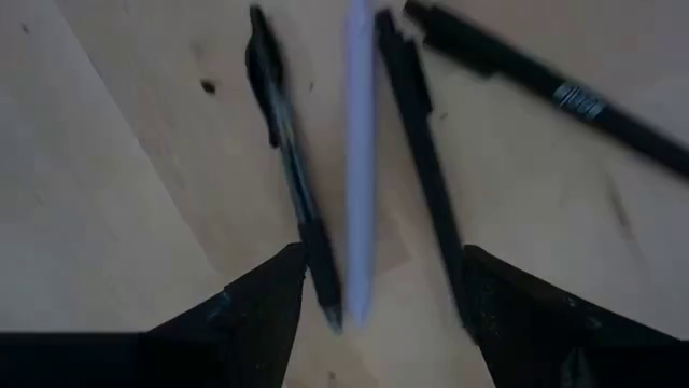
On the wrist camera, does the arm need to shift up or down to be pointed dead at the pale lilac stick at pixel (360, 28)? up
Required end-effector translation to the dark pen at pixel (264, 60)? Answer in centimeters. Roughly is fine. Use signs: + is right and up and forward. [-4, 6, 6]
How far should the end effector advance along its axis to be level with the pale lilac stick? Answer in centimeters. Roughly is fine. 6
